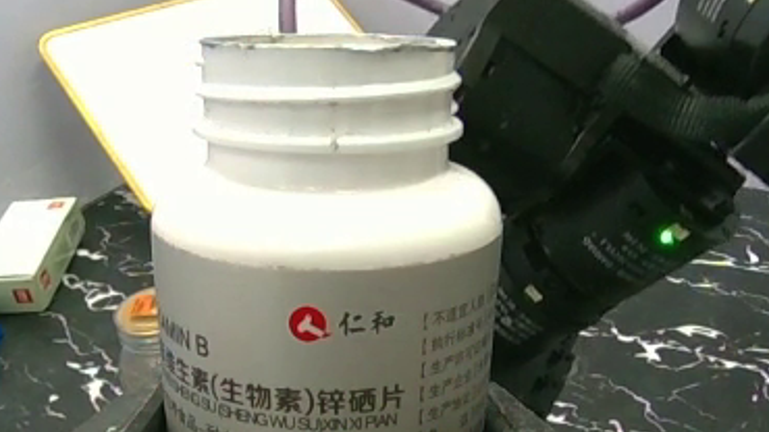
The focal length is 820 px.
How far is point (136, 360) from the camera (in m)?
0.405
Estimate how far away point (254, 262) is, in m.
0.099
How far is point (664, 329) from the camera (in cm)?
51.4
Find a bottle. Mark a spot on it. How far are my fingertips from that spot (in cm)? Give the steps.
Where the fingertips would meet: pixel (325, 403), depth ≈ 14.9 cm
Bottle: pixel (325, 258), depth ≈ 9.8 cm
Forward = object depth - fingertip depth = 9.8 - 14.9 = -5.1 cm
Right of the fingertips ≈ 0.1 cm
Down from the fingertips ≈ -2.4 cm
Distance = sqrt(forward^2 + right^2 + down^2) = sqrt((-5.1)^2 + 0.1^2 + (-2.4)^2) = 5.6 cm
